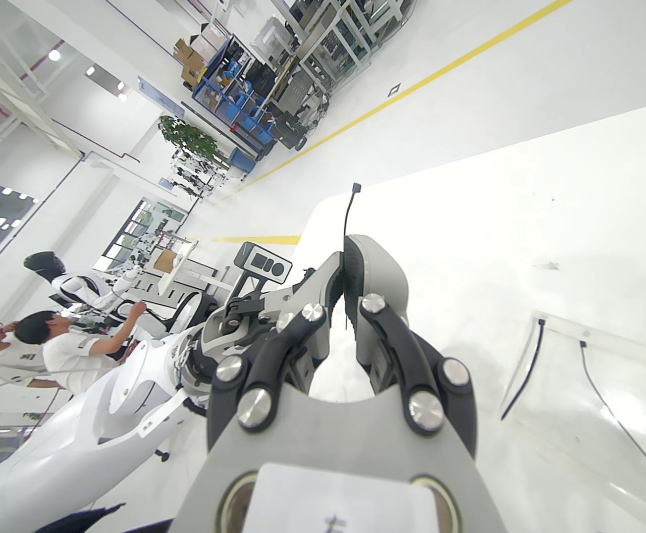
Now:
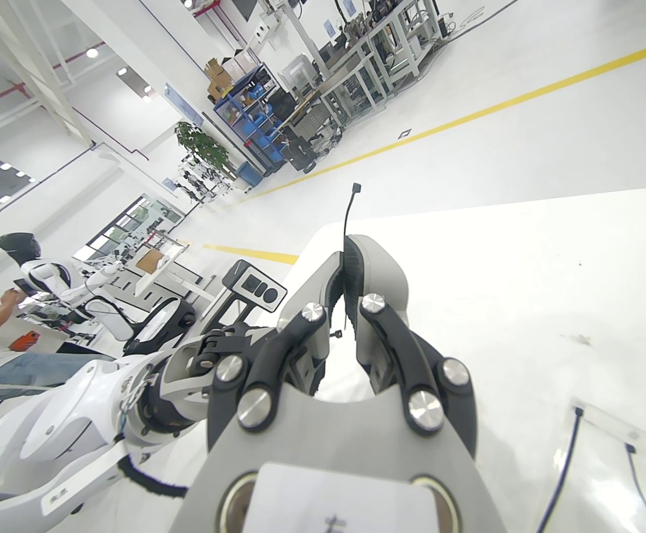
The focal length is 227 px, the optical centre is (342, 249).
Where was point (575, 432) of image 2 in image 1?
[539, 339]
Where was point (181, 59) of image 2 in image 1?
[148, 47]
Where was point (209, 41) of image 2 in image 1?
[171, 19]
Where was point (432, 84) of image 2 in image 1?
[417, 27]
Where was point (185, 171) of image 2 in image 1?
[178, 168]
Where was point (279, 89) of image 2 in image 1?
[255, 61]
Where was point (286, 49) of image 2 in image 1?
[254, 13]
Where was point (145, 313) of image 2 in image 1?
[172, 309]
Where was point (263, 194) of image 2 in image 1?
[258, 179]
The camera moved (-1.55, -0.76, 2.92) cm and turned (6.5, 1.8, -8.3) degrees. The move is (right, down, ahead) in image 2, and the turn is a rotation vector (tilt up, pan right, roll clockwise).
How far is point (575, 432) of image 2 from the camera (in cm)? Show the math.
Same point in image 1: (539, 339)
Lens distortion: small
With the camera's turn undone = (539, 339) rotated by (-6.5, -1.8, 8.3) degrees = (521, 396)
Shift in x = 521 - 575 = -54 px
Pixels from centre = 521 - 342 = 179 px
Depth = (focal length * move right - pixels from centre * move ahead) / shift = (227 * (-1.55) - 179 * 2.92) / (-54) = (-351.85 - 522.68) / (-54) = -874.53 / (-54) = 16.2 cm
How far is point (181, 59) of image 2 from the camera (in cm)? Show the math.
Same point in image 1: (148, 47)
Lens distortion: small
With the camera's turn undone = (148, 47) rotated by (-6.5, -1.8, 8.3) degrees = (182, 61)
Shift in y = 61 - 59 = 2 px, too small to triangulate
Depth ≈ 403.1 cm
